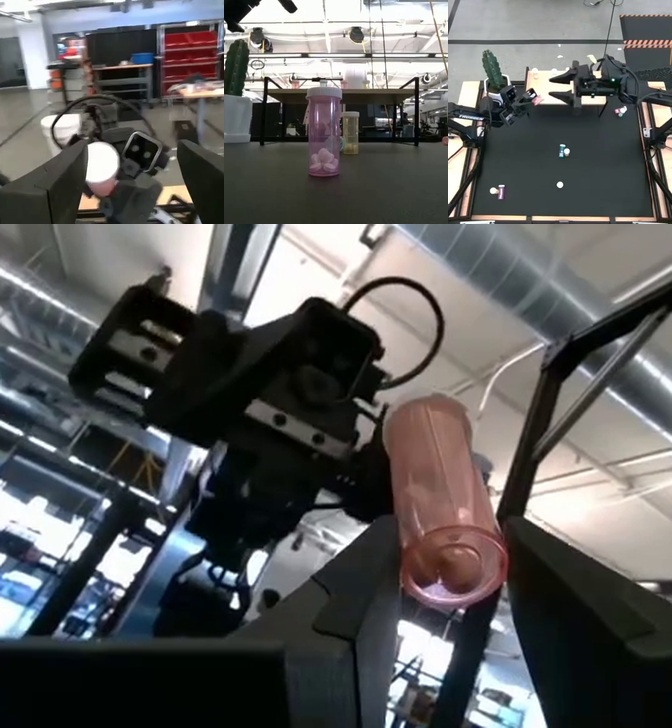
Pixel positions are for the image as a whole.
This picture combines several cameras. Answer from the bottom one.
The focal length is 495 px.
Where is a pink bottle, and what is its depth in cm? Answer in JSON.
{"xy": [439, 512], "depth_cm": 10.0}
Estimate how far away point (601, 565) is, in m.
0.079
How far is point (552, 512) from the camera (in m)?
3.965
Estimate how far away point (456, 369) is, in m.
3.265
